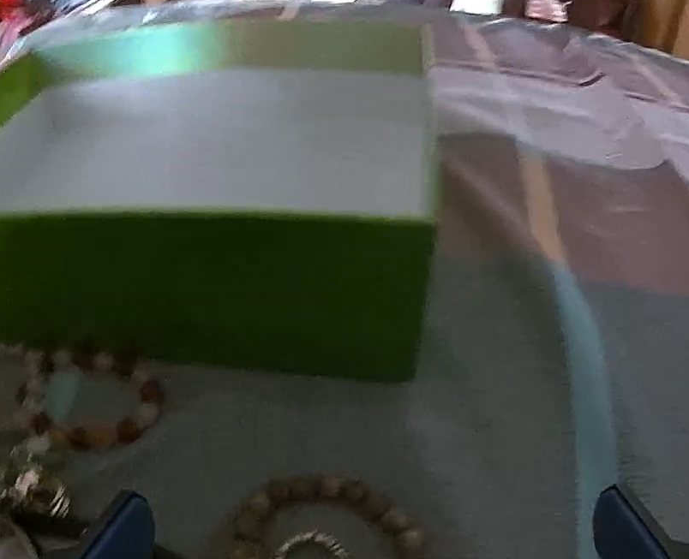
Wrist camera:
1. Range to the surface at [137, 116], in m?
0.342
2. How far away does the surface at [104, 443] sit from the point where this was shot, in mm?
170
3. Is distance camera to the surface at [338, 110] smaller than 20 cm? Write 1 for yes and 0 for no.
0
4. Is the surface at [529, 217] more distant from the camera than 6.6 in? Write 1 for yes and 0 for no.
1
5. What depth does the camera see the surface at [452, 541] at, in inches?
5.7
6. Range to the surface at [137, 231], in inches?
6.0
